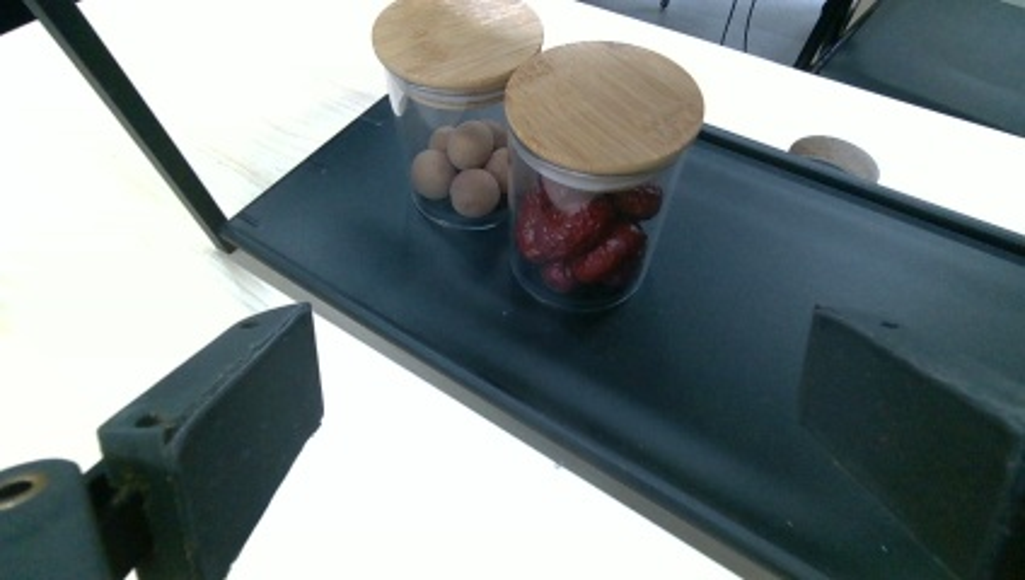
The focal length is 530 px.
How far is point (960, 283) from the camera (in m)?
0.239
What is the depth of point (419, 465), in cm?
20.3
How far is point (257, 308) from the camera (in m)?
0.245
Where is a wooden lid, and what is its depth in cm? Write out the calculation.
Position in the image: (603, 100)
Endpoints: (506, 108), (702, 108)
Size in the image = 702 - 506 = 196 px
Physical size ~ 6.4 cm
Distance from the camera = focal length * physical size / size in the image = 530 * 6.4 / 196 = 17.3 cm
